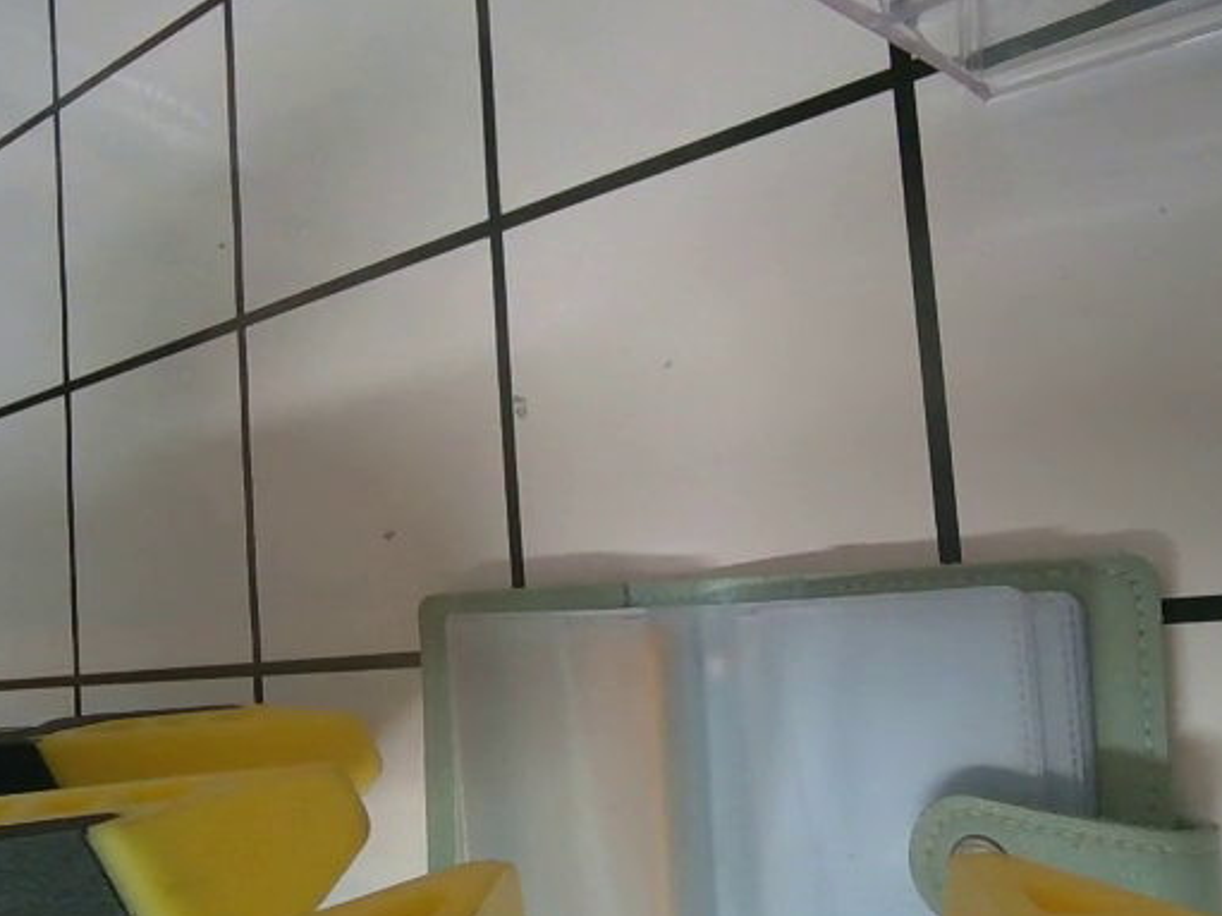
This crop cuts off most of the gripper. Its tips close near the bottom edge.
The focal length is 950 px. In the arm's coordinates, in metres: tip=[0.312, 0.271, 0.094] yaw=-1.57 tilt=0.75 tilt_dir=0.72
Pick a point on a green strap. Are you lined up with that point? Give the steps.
Green strap: pixel (1172, 864)
Spot straight below the gripper: (957, 793)
Offset right in the image ~ 0.030 m
Offset up in the image ~ -0.009 m
Image right, in the arm's axes = (cos(yaw), sin(yaw)) = (cos(-1.57), sin(-1.57)) = (0.001, -1.000)
Image up, in the arm's axes = (-sin(yaw), cos(yaw)) = (1.000, 0.001)
Move = offset right * image right + offset up * image up = 0.030 * (0.001, -1.000) + (-0.009) * (1.000, 0.001) = (-0.009, -0.030) m
Goal = tip + move = (0.312, 0.271) + (-0.009, -0.030) = (0.303, 0.241) m
Length of the move = sqrt((-0.009)**2 + (-0.030)**2) = 0.031 m
Lined up (within 0.02 m)? 0.031 >= 0.02, so no
